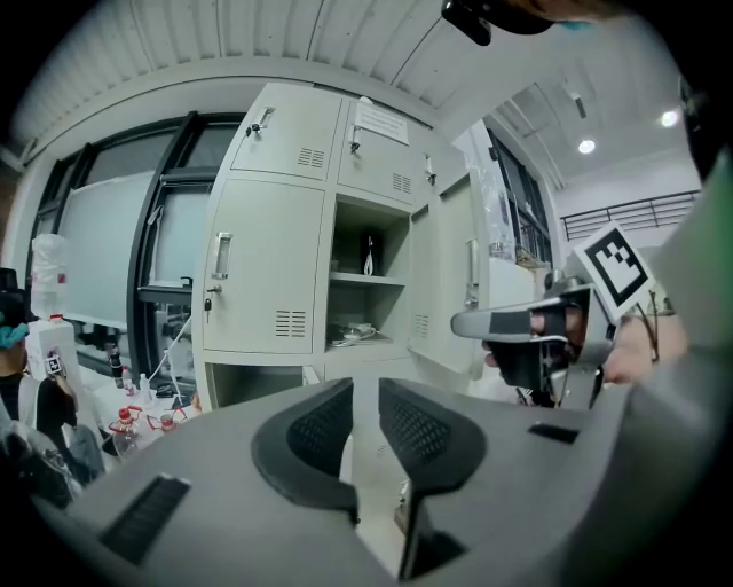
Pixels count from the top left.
How far into the scene is the spot at (391,201), counting from the camera?
(A) 488mm (B) 298mm (C) 182mm
A

How far into the scene is the spot at (250,282), counting from the camera?
(A) 93mm (B) 181mm (C) 679mm (D) 350mm
D

How far into the scene is the spot at (491,162), counting from the camera?
(A) 1599mm (B) 6150mm (C) 3925mm (D) 2505mm
A

How far into the scene is the spot at (431,165), counting from the camera?
(A) 356mm (B) 563mm
B

How far into the scene is the spot at (312,391), counting from the camera?
(A) 87mm (B) 40mm
A

How far into the scene is the spot at (280,322), counting from the camera?
(A) 256mm (B) 121mm (C) 373mm (D) 176mm
C

